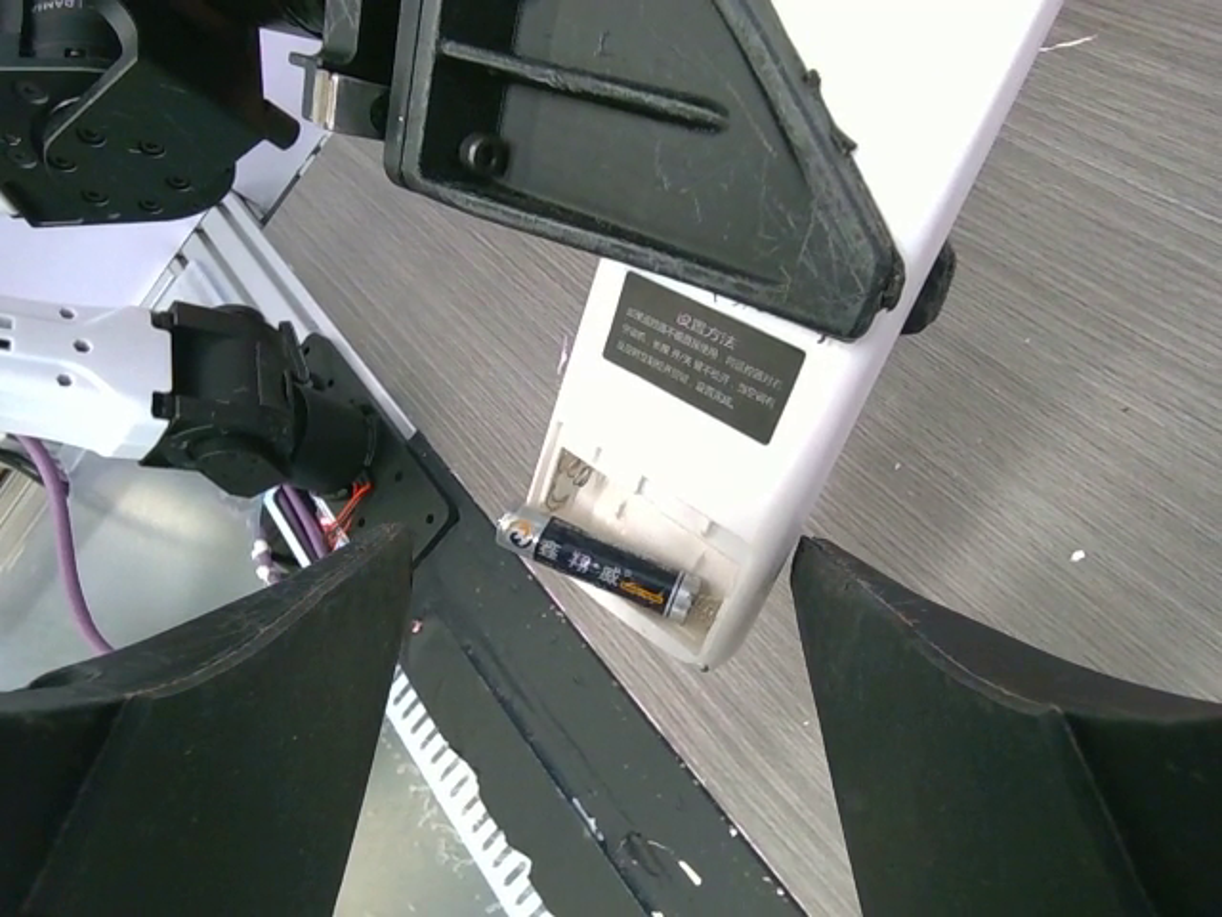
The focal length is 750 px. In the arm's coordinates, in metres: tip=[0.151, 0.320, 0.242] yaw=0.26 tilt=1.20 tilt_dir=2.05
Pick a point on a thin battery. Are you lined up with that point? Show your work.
Thin battery: at (545, 539)
Going straight down, the gripper lands at: (599, 548)
Error right in the picture ≈ -0.009 m
Error up in the picture ≈ 0.001 m
Picture right, in the arm's axes = (cos(yaw), sin(yaw)) = (cos(0.26), sin(0.26)) = (0.966, 0.257)
Picture up, in the arm's axes = (-sin(yaw), cos(yaw)) = (-0.257, 0.966)
Move = error right × picture right + error up × picture up = -0.009 × (0.966, 0.257) + 0.001 × (-0.257, 0.966) = (-0.009, -0.001) m
Goal = tip + move = (0.151, 0.320) + (-0.009, -0.001) = (0.142, 0.319) m
Length of the move = √((-0.009)² + (-0.001)²) = 0.009 m
Lined up (within 0.02 m)? 0.009 < 0.02, so yes
